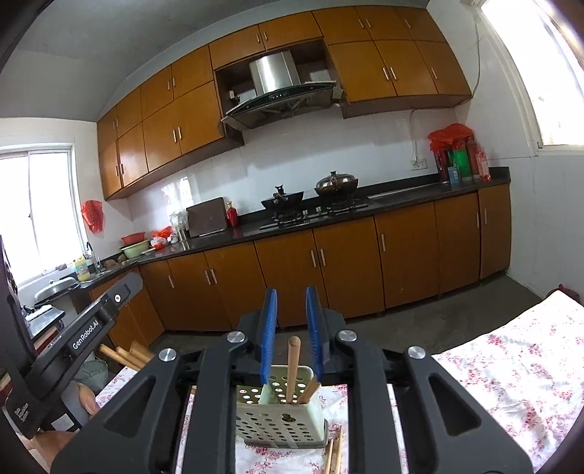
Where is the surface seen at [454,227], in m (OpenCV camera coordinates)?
(1.086, -0.062, 1.216)

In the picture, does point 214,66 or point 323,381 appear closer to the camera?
point 323,381

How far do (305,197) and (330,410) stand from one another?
5.688ft

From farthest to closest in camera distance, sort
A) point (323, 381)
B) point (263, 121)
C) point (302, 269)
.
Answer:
point (263, 121)
point (302, 269)
point (323, 381)

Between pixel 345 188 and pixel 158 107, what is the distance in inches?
70.08

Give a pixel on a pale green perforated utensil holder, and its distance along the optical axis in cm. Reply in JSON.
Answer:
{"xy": [281, 419], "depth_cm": 20.1}

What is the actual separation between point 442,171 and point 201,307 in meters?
2.287

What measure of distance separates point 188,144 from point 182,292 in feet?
3.907

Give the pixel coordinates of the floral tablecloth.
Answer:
[511, 365]

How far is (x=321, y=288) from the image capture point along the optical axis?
4.745 feet

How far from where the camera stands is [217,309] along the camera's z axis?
1.614 metres

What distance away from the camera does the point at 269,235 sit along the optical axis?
1417 mm

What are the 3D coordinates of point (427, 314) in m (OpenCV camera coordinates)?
(0.922, 0.524, 1.267)

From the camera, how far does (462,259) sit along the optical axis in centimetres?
125.1

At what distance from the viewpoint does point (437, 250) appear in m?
1.271

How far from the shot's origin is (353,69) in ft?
4.145

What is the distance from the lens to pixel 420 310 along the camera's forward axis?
1.338 m

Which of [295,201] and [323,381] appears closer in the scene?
[323,381]

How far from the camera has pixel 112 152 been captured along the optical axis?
169.1 centimetres
